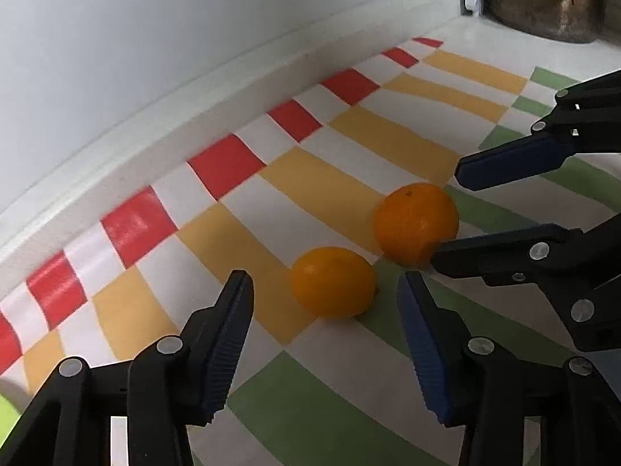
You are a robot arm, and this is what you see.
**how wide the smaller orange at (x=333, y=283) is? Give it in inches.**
approximately 1.4 inches

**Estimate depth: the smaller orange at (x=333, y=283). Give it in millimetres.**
approximately 141 millimetres

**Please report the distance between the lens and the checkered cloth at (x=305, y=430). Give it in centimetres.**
approximately 11.6 centimetres

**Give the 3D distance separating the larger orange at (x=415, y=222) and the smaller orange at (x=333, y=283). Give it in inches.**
approximately 1.8 inches

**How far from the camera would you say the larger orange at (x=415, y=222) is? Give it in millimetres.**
approximately 151 millimetres

